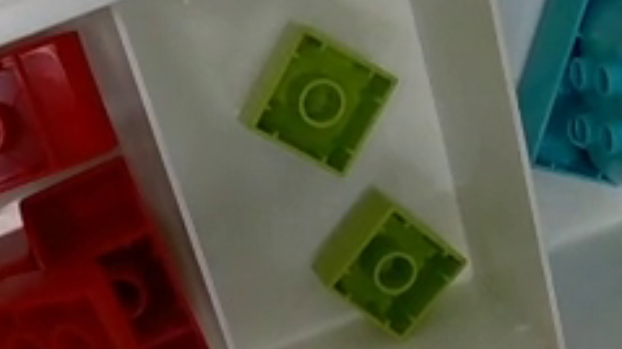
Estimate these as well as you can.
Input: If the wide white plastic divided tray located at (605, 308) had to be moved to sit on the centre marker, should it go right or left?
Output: left
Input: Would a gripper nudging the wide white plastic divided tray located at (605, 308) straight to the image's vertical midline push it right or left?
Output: left
